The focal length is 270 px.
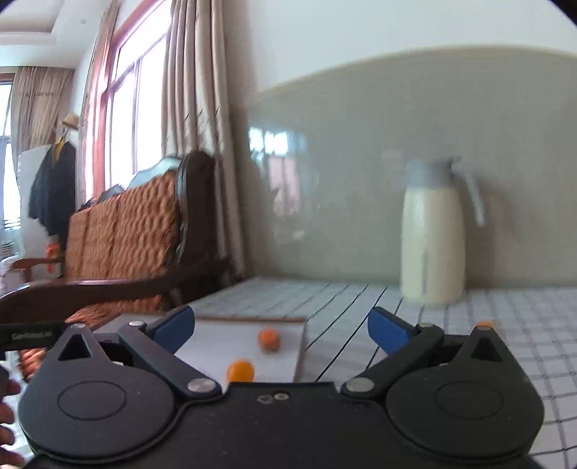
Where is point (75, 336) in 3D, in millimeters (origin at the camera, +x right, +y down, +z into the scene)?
(-69, 31, 67)

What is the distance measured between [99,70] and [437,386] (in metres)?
2.605

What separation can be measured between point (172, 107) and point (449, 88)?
0.894 meters

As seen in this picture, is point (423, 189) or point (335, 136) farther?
point (335, 136)

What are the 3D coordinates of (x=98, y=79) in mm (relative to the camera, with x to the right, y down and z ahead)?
(-1513, -1358, 1505)

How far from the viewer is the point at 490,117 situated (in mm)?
410

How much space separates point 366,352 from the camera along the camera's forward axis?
33.0 centimetres

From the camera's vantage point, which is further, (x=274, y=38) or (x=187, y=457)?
(x=274, y=38)

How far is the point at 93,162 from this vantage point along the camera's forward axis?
158.0cm

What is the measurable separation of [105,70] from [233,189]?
2043 millimetres

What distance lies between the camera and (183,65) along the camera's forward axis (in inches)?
31.34

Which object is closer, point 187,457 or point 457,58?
point 187,457

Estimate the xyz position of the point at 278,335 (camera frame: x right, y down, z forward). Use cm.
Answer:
(-0.4, 12.4, 35.3)

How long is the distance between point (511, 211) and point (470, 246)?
0.435 feet

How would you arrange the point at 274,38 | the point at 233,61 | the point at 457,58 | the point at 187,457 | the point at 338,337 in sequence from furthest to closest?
the point at 233,61 → the point at 274,38 → the point at 457,58 → the point at 338,337 → the point at 187,457

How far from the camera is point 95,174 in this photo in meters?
1.609

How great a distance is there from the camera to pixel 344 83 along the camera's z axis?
0.593 m

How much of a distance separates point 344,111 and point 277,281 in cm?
48.2

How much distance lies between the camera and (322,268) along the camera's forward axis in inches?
27.77

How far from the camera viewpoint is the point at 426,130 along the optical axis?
0.506 metres

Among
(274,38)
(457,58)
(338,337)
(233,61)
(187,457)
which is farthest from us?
(233,61)

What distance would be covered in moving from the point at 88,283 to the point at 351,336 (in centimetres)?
49.8

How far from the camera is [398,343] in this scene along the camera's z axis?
0.095 meters
